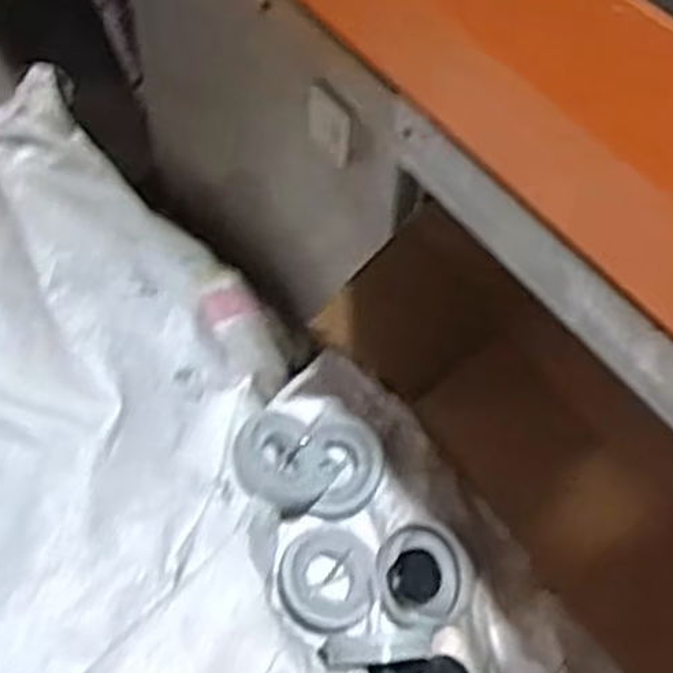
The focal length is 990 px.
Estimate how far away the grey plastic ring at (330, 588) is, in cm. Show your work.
Edges: (324, 528), (324, 635)
Actual size ≈ 14.2 cm
Size in the image = 635 - 528 = 107 px
Distance = focal length · actual size / size in the image = 990 · 14.2 / 107 = 131.4 cm
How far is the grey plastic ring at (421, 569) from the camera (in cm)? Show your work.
Edges: (422, 525), (423, 626)
Actual size ≈ 13.2 cm
Size in the image = √((423 - 422)² + (626 - 525)²) = 101 px
Distance = focal length · actual size / size in the image = 990 · 13.2 / 101 = 129.4 cm
